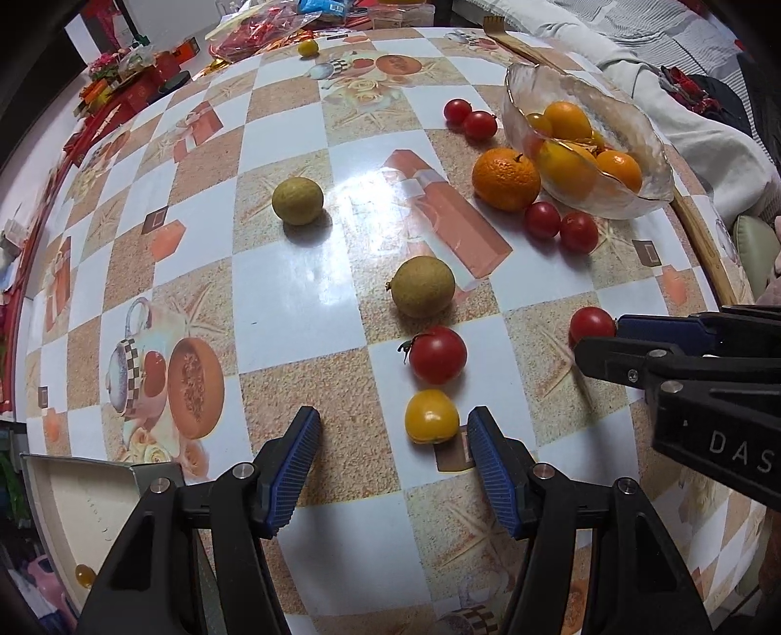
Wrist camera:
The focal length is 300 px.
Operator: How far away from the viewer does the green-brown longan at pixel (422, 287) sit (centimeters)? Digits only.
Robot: 11.8
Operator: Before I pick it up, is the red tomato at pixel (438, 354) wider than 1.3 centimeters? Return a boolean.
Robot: True
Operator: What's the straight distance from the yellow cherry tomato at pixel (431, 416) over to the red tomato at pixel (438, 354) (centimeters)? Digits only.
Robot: 2.4
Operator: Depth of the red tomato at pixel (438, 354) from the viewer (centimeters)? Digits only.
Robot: 11.4
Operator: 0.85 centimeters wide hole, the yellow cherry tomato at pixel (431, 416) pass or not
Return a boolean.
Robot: False
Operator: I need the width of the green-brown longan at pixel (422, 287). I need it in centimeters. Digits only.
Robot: 2.7
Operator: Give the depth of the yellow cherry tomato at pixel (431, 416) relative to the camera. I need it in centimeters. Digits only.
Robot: 11.0
